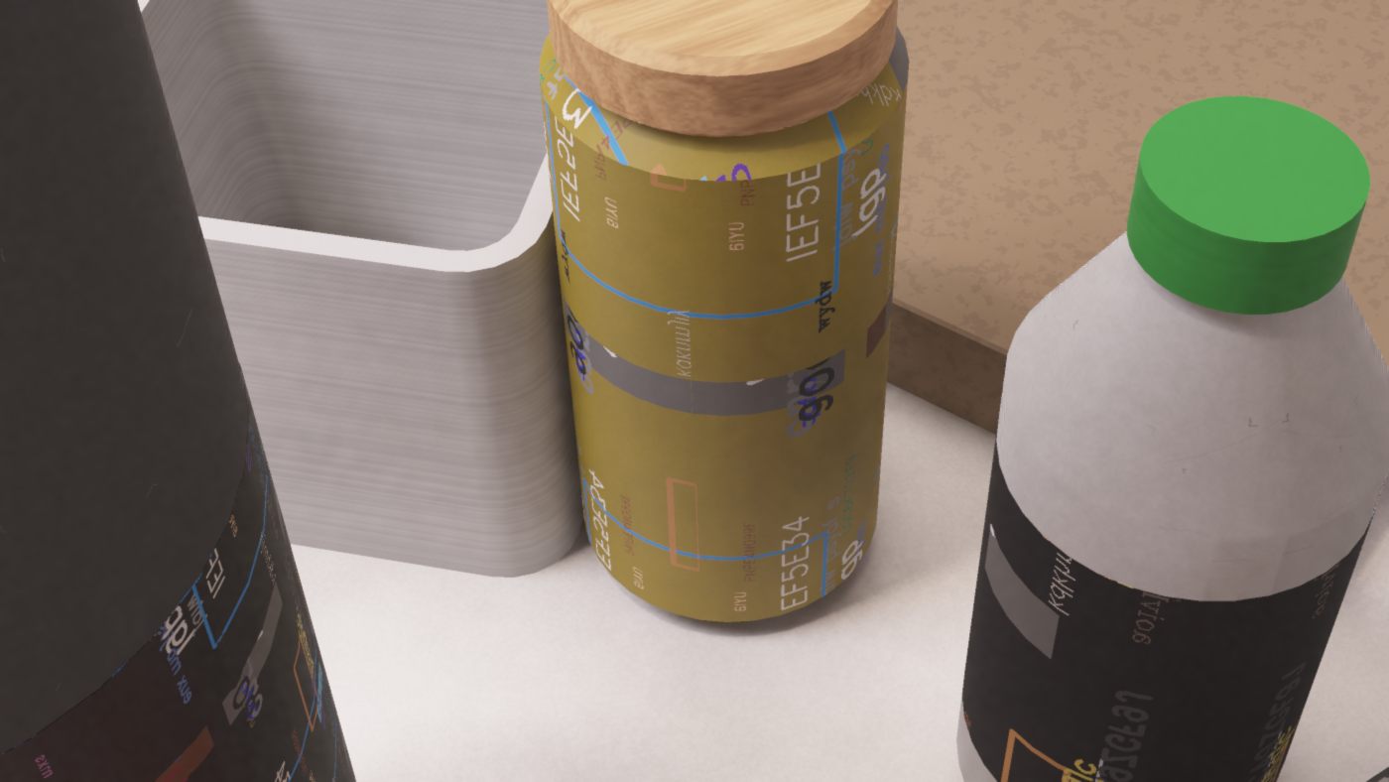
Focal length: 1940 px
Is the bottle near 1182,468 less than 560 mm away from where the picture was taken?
Yes
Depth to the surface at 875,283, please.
The depth is 330 mm.
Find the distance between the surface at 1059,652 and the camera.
Estimated at 303 mm.
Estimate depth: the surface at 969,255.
I'd say 418 mm.
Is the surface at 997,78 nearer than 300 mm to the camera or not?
No
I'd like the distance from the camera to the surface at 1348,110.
448 mm or so.
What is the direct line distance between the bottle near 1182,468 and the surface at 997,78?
~208 mm
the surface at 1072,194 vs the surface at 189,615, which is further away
I think the surface at 1072,194.
